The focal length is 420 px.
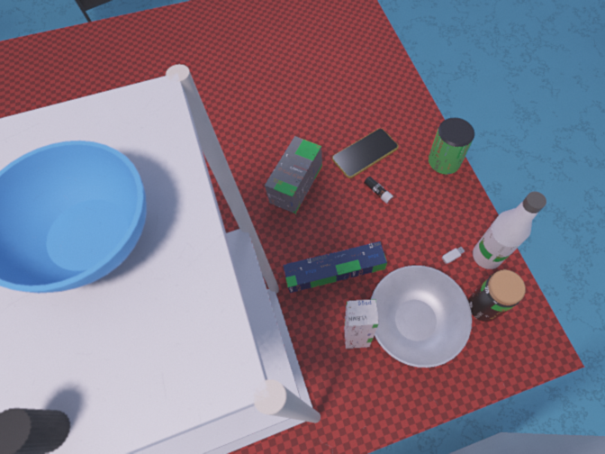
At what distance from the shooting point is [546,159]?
1.627 m

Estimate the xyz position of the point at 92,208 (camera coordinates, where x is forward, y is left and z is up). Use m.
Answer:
(0.278, 0.130, 0.011)

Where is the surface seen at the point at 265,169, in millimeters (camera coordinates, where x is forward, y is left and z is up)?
(950, 80, 127)

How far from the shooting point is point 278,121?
3.299 ft

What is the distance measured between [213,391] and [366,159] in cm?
76.7

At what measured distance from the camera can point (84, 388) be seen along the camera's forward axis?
235mm

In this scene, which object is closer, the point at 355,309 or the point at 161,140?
the point at 161,140

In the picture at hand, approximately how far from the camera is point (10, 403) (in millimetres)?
235

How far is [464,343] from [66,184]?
64.8 cm

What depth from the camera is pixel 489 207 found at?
87.0 cm

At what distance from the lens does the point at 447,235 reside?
0.850 meters

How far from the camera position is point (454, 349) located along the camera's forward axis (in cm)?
71.8

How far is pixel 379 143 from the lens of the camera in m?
0.949

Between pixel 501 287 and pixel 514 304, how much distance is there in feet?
0.112

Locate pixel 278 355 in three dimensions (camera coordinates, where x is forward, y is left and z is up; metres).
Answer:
(0.498, 0.027, -0.150)

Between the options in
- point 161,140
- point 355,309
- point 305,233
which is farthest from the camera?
point 305,233

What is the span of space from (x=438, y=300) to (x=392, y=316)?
9.3 centimetres

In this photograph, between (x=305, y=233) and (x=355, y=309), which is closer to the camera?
(x=355, y=309)

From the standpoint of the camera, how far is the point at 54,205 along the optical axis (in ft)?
0.905

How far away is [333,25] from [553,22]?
1.468 metres

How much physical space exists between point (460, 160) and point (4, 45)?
118.4cm

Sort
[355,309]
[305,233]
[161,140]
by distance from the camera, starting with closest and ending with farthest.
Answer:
[161,140] < [355,309] < [305,233]
